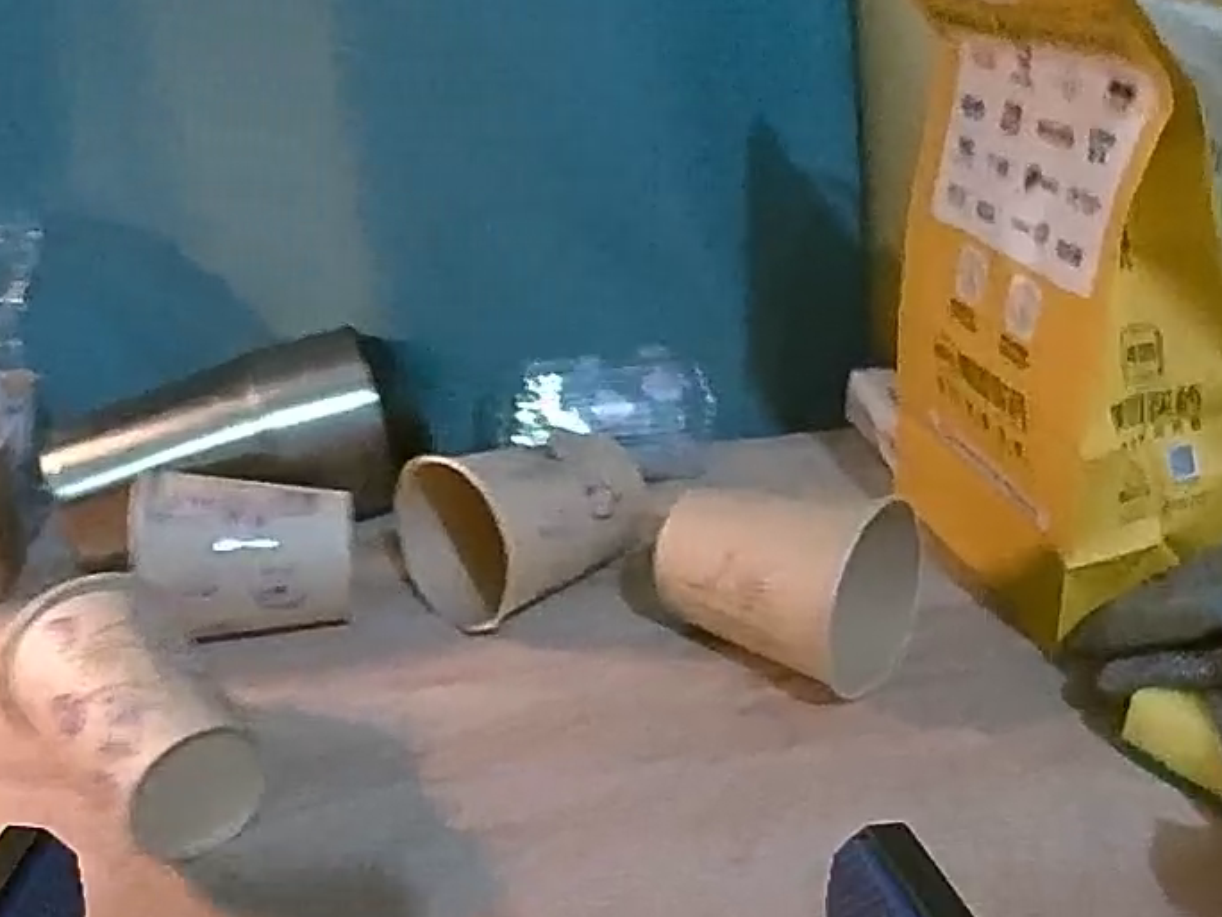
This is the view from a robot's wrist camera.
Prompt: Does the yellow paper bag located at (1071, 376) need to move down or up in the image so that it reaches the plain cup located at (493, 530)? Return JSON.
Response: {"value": "down"}

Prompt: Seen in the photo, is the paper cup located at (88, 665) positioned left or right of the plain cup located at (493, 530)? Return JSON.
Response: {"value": "left"}

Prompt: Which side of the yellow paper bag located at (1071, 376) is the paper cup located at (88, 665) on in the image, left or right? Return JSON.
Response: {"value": "left"}

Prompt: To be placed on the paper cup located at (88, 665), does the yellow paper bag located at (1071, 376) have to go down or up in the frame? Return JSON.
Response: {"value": "down"}

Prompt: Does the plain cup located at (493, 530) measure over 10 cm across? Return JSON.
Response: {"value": false}

